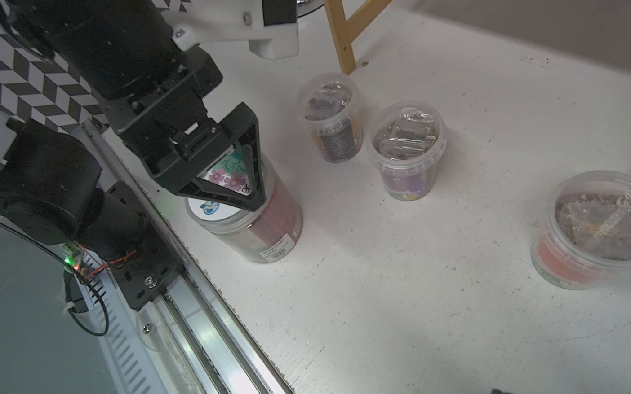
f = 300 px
Prompt: Give the 3D distance separating the spot at <473, 85> and the spot at <491, 270>.
Response: 21.0 cm

Prompt: whats closer to the camera the spot at <111, 155> or the spot at <491, 270>
Response: The spot at <491, 270>

Prompt: Please report the distance between the lens and the spot at <229, 172>.
Response: 25.2 cm

Prompt: how far away is the spot at <166, 166> from the camera in this shot
Response: 18.9 cm

Prompt: Find the real distance, not the image one, between the spot at <166, 166> and the spot at <111, 155>.
Response: 35.7 cm

Prompt: Please report the distance between the lens and the spot at <56, 233>.
Response: 27.8 cm

Prompt: Would you say the spot at <369, 184> sits under 10 cm away from the camera? Reply YES or NO.
Response: NO

Prompt: Tell me the distance from the viewpoint to the spot at <473, 85>.
Response: 35.6 cm

